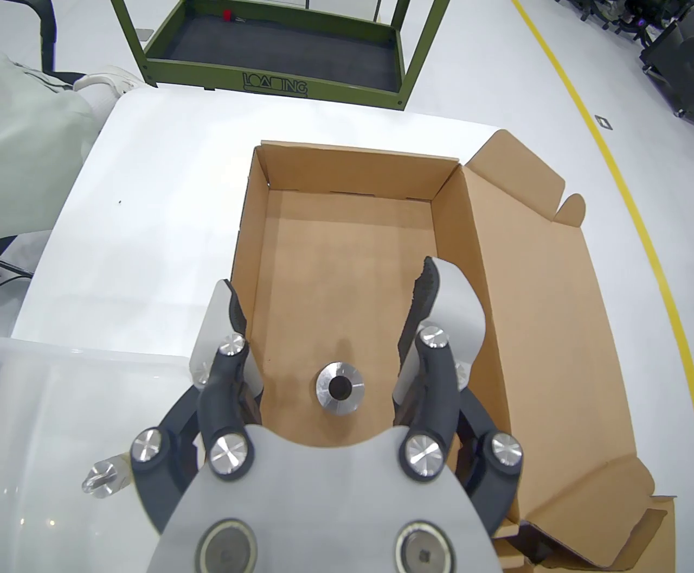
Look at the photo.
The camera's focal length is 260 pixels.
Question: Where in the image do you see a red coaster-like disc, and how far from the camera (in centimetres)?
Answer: The camera can't see the red coaster-like disc from here.

Question: Point to the olive-green metal frame cart, then give the depth in centimetres.
Answer: <336, 90>, 62.3 cm

